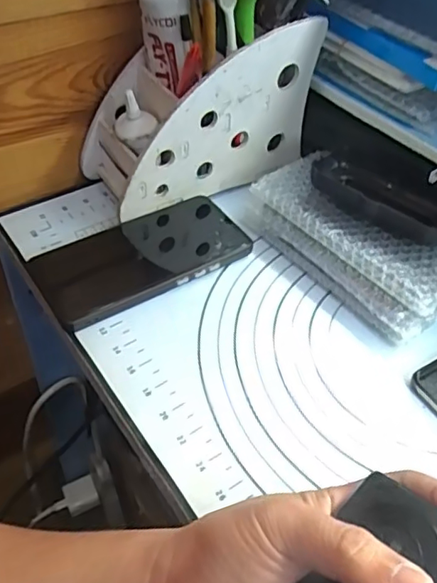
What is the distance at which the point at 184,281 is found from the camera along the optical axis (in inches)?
16.24

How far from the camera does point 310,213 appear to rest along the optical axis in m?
0.42

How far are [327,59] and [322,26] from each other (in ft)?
0.14

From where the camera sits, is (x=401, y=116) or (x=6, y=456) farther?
(x=6, y=456)

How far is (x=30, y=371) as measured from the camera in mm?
625

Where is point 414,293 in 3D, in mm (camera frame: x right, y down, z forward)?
(129, 1, 368)

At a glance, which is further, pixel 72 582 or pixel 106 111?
pixel 106 111

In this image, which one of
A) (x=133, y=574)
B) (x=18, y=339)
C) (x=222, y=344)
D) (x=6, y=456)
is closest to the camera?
(x=133, y=574)

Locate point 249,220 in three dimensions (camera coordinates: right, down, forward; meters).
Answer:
(0.026, -0.060, 0.462)

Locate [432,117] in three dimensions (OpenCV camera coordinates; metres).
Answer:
(0.161, -0.132, 0.417)

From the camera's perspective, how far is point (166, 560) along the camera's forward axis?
0.843 ft

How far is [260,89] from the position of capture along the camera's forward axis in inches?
16.94

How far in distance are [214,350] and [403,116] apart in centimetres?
23.1

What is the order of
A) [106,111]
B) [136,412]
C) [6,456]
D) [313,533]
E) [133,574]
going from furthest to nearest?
[6,456] → [106,111] → [136,412] → [133,574] → [313,533]

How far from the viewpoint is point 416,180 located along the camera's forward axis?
1.375 ft

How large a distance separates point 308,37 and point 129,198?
18.5 cm

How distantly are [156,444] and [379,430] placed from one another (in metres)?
0.14

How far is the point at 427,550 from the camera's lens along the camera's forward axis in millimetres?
222

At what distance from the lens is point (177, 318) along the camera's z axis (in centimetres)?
39.5

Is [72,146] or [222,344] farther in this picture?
[72,146]

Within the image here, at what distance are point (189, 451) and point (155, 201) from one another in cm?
21.1

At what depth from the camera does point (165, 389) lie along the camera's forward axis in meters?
0.36

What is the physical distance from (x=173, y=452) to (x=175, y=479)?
1.6 centimetres
